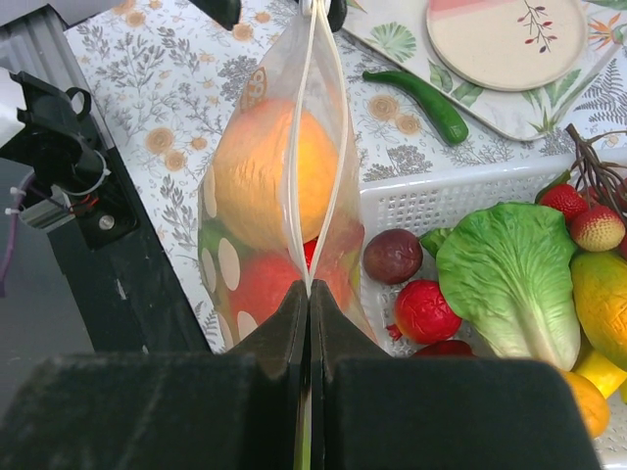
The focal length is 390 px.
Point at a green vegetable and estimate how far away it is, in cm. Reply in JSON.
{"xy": [445, 117], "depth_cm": 46.9}
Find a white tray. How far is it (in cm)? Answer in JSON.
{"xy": [423, 203], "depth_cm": 39.0}
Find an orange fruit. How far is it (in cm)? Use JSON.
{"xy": [593, 406], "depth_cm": 29.3}
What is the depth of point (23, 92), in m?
0.368
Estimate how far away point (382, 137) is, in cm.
49.5
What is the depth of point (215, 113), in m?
0.523
